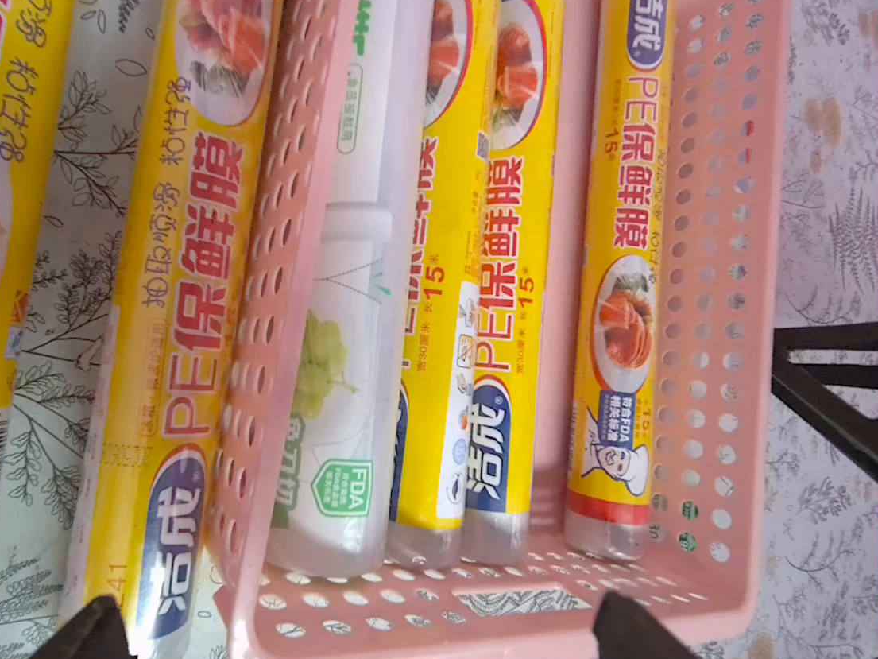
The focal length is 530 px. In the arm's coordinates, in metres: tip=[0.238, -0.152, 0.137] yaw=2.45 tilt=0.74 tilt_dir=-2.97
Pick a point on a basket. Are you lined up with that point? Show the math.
Basket: at (391, 630)
Spot straight below the gripper: (278, 536)
Gap right in the image ≈ 0.040 m
Gap up in the image ≈ -0.036 m
Image right, in the arm's axes = (cos(yaw), sin(yaw)) = (cos(2.45), sin(2.45)) = (-0.770, 0.638)
Image up, in the arm's axes = (-sin(yaw), cos(yaw)) = (-0.638, -0.770)
Move = gap right * image right + gap up * image up = 0.040 * (-0.770, 0.638) + (-0.036) * (-0.638, -0.770) = (-0.008, 0.053) m
Goal = tip + move = (0.238, -0.152) + (-0.008, 0.053) = (0.230, -0.099) m
Length of the move = sqrt((-0.008)^2 + 0.053^2) = 0.054 m
Lined up (within 0.02 m)? 0.054 >= 0.02, so no
